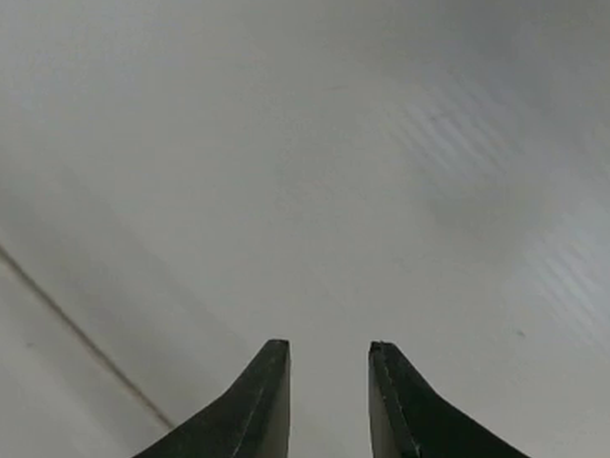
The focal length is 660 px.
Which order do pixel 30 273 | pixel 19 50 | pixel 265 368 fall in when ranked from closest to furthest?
pixel 265 368 → pixel 19 50 → pixel 30 273

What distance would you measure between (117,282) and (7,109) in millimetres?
102

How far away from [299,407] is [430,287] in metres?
0.114

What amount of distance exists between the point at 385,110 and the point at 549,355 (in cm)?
11.7

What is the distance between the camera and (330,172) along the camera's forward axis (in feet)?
0.863

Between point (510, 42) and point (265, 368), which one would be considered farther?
point (510, 42)

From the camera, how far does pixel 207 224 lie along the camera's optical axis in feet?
1.008

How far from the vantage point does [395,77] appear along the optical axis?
233 millimetres

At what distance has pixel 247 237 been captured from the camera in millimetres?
300

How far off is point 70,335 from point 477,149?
0.910 ft

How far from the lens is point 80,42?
0.952 feet

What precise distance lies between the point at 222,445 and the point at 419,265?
187mm

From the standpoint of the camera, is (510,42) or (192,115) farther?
(192,115)

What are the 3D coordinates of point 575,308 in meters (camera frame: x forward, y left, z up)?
(0.242, -0.103, -0.030)

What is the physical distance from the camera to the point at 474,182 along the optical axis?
0.237m

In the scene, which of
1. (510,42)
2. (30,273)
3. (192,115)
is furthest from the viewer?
(30,273)

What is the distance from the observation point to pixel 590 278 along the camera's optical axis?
0.233 metres

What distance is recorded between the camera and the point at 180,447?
88 mm

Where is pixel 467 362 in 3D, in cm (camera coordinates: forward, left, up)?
(27.7, -7.0, -5.7)

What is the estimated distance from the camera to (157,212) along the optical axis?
1.043 ft

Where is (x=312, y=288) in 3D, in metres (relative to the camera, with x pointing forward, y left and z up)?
(0.297, -0.004, -0.027)

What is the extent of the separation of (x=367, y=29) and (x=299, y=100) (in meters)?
0.040

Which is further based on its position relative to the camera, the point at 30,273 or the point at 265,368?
the point at 30,273
